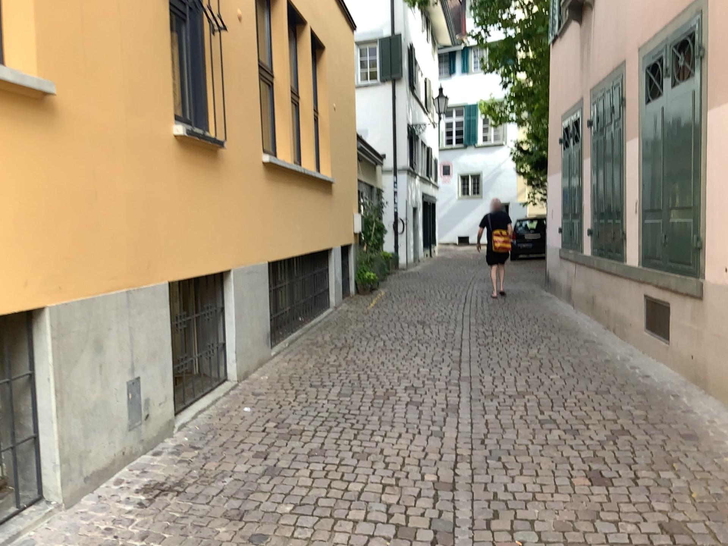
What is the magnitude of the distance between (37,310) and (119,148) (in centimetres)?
111

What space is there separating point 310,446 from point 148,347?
1.21 m

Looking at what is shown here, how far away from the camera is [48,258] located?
9.69 ft

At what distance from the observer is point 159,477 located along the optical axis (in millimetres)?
3410

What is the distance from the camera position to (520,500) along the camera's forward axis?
10.3 feet

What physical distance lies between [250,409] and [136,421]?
1113 mm

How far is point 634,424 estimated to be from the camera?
412 centimetres

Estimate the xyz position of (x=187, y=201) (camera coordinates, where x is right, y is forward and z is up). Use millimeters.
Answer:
(-1244, 4438, 521)

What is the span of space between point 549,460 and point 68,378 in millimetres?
2724

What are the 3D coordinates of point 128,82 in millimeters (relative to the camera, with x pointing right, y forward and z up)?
(-1378, 3639, 1143)

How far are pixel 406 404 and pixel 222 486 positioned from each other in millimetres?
1854

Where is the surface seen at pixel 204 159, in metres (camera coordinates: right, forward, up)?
(-1.19, 4.72, 0.89)

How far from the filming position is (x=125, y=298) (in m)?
3.59

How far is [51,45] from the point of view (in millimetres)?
3014

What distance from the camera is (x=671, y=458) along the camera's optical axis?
3539 mm

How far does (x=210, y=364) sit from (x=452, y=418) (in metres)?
1.96

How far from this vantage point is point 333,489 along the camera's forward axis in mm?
3289

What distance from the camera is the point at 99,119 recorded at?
11.0ft
